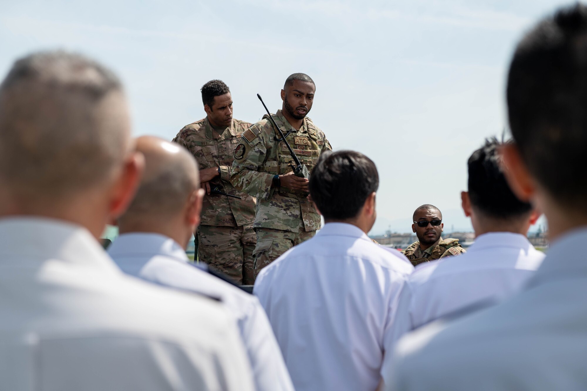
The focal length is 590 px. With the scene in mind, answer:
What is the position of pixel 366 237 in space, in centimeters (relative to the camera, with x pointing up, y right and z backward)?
(-20, 35, -282)

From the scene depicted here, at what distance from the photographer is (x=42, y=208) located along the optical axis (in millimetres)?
1028

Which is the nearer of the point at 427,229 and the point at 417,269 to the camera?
the point at 417,269

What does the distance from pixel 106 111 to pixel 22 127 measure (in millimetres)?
143

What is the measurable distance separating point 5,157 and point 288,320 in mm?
1764

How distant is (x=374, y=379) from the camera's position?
8.59 ft

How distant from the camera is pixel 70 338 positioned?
3.04 feet

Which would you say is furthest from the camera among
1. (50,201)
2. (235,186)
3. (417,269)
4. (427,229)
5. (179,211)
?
(427,229)

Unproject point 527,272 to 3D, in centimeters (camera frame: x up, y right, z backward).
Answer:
(-30, 90, -229)

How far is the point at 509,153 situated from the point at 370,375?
1752 millimetres

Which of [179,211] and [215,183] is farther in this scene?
[215,183]

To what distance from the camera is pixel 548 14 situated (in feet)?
3.30

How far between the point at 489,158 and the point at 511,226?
0.33m

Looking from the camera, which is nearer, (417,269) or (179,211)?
(179,211)

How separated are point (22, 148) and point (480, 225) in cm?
197

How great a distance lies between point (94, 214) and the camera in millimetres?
1093

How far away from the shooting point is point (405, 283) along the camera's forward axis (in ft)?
8.25

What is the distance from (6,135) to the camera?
1014mm

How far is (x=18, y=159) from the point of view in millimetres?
1009

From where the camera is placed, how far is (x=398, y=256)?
9.12ft

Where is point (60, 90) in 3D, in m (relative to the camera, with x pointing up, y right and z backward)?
(0.18, -0.40, -1.03)

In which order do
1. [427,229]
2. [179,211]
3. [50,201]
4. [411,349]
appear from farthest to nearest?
[427,229], [179,211], [50,201], [411,349]

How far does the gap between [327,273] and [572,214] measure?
5.68 ft
